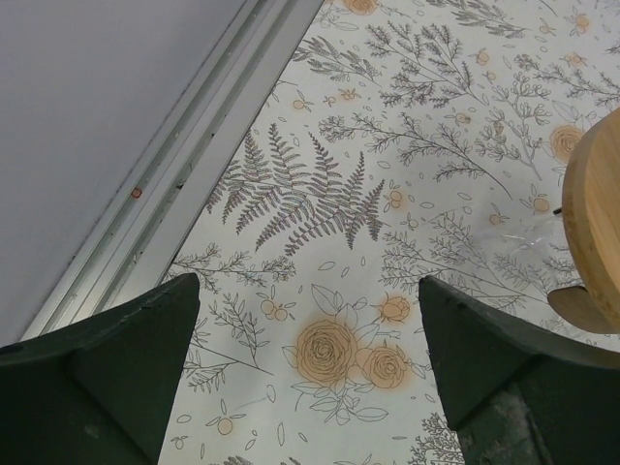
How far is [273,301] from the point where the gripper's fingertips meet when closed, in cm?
11.1

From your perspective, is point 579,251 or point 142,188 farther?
point 142,188

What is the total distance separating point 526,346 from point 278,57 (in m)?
0.309

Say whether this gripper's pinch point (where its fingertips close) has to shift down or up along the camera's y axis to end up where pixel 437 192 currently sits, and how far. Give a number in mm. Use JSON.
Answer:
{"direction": "up", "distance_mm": 53}

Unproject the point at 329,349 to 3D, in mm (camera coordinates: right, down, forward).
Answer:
(12, 75, 249)

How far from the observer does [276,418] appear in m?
0.235

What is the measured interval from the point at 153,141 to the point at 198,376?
193 mm

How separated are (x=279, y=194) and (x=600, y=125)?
19.0 cm

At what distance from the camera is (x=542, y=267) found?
0.915 feet

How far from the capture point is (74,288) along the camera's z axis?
267mm

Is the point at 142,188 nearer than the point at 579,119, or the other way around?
the point at 142,188

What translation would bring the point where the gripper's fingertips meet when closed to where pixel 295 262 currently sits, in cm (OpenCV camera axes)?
(-0.9, -0.1, 11.5)

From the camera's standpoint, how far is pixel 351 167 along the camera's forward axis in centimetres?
28.9

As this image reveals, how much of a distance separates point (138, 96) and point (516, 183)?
11.85 inches

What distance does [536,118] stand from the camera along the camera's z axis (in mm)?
317

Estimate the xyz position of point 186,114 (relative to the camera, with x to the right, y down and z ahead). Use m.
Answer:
(-0.105, -0.102, 0.316)

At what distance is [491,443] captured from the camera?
9.0cm

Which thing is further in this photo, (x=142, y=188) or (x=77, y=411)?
(x=142, y=188)

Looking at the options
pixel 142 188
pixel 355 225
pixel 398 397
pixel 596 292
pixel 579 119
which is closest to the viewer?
pixel 596 292

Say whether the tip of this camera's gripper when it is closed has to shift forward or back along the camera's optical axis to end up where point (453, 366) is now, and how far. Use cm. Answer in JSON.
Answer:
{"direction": "back", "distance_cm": 3.6}

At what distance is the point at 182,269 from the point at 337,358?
120mm

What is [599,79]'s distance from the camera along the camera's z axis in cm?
33.5

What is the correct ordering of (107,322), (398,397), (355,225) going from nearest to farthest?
(107,322) → (398,397) → (355,225)

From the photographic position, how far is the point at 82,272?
0.273 meters

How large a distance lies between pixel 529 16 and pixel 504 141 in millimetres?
142

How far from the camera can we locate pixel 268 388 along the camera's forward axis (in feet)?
0.785

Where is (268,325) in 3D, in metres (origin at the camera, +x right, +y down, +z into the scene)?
(-0.028, 0.059, 0.251)
